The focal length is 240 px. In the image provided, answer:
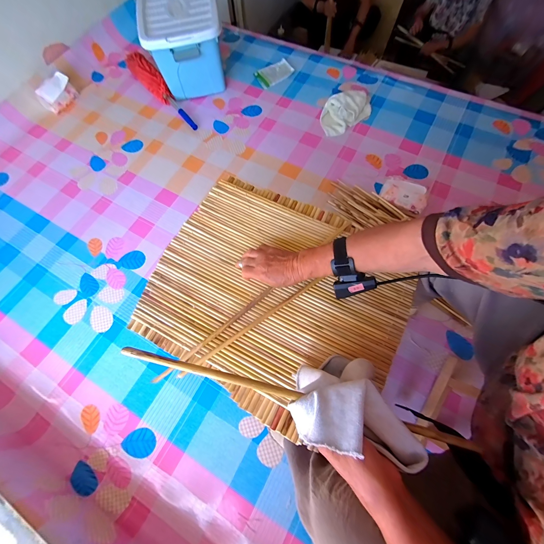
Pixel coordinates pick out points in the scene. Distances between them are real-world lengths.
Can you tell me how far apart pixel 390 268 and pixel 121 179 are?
1005mm

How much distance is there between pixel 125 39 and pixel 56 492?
68.46 inches

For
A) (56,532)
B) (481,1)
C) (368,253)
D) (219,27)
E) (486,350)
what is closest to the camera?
(368,253)

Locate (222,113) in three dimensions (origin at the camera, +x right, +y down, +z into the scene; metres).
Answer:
(-0.210, -0.666, 1.010)

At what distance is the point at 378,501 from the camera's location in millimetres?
228

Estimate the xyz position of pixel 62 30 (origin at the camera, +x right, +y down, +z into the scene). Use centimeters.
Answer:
(-87.9, -101.5, 100.9)

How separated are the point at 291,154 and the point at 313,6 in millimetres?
1489

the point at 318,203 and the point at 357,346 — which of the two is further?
the point at 318,203

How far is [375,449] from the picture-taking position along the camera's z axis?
10.32 inches

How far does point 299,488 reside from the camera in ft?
1.185

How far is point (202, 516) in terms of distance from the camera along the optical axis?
60.9 cm

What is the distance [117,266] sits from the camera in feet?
2.646

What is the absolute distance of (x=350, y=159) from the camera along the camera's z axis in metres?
0.913

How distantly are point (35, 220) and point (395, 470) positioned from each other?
1210 millimetres

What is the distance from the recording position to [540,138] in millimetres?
833

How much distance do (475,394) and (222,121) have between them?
1.226m

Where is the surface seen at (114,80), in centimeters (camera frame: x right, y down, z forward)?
(-72.5, -87.9, 110.4)

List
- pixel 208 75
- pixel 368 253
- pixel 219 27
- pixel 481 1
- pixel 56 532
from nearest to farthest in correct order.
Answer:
pixel 368 253
pixel 56 532
pixel 219 27
pixel 208 75
pixel 481 1

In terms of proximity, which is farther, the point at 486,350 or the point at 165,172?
the point at 165,172

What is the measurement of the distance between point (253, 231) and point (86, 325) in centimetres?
62.0

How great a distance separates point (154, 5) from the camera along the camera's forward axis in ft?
2.884

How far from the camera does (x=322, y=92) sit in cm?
101.3

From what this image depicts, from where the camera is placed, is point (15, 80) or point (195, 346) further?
point (15, 80)
